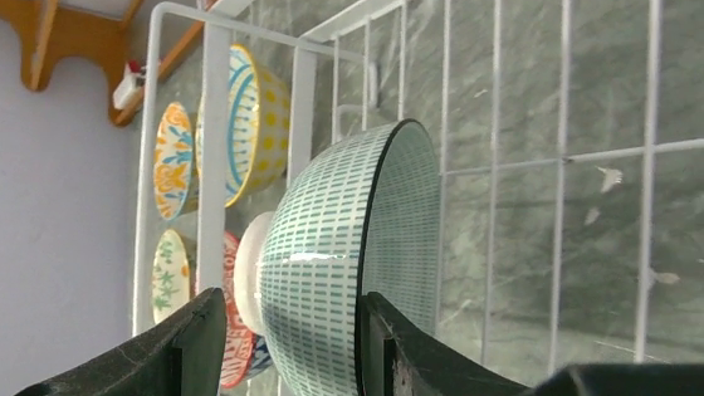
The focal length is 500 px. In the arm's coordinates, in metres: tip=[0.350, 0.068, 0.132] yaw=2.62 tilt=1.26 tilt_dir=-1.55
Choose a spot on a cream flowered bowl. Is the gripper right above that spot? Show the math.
Cream flowered bowl: at (174, 170)
Spot straight below the gripper: (300, 294)
Gap right in the picture ~ -0.409 m
Gap up in the picture ~ 0.120 m
Picture right, in the arm's axes = (cos(yaw), sin(yaw)) = (cos(2.62), sin(2.62)) = (-0.867, 0.498)
Picture up, in the arm's axes = (-sin(yaw), cos(yaw)) = (-0.498, -0.867)
Move = gap right * picture right + gap up * picture up = -0.409 * (-0.867, 0.498) + 0.120 * (-0.498, -0.867) = (0.295, -0.308) m
Goal = tip + move = (0.350, 0.068) + (0.295, -0.308) = (0.645, -0.240) m
Length of the move = sqrt(0.295**2 + (-0.308)**2) = 0.426 m
Lined up (within 0.02 m)? 0.426 >= 0.02, so no
